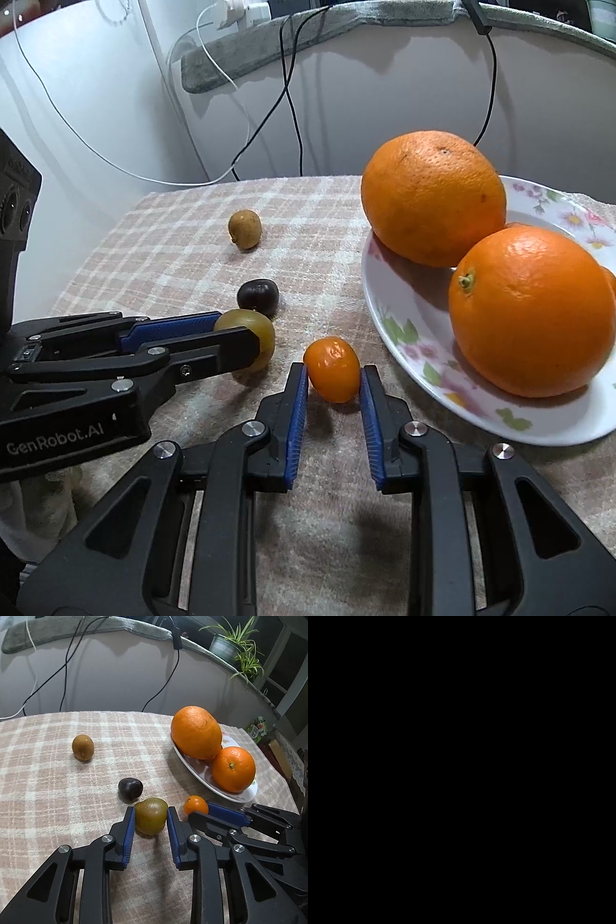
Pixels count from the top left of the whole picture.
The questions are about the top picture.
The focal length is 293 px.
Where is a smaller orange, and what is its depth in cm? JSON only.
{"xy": [534, 311], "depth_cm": 6.9}
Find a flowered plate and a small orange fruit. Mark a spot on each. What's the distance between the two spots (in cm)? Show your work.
Flowered plate: at (541, 427), depth: about 7.6 cm
Small orange fruit: at (331, 362), depth: about 11.5 cm
Offset in the image plane: about 7.7 cm
Depth offset = 11.5 - 7.6 = 3.9 cm
Straight-line distance = sqrt(offset in the image plane^2 + depth offset^2) = sqrt(7.7^2 + 3.9^2) = 8.6 cm
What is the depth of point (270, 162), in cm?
45.6
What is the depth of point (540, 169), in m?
0.313
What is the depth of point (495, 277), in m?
0.079
